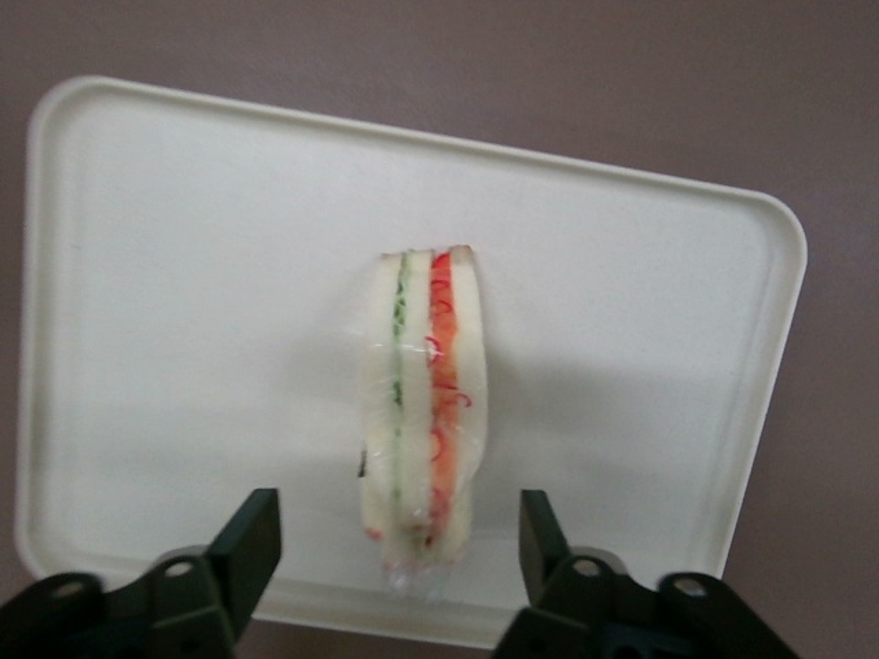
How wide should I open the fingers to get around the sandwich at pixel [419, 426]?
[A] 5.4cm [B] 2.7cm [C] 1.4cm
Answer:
A
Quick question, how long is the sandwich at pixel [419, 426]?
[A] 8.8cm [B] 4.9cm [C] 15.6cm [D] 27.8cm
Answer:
C
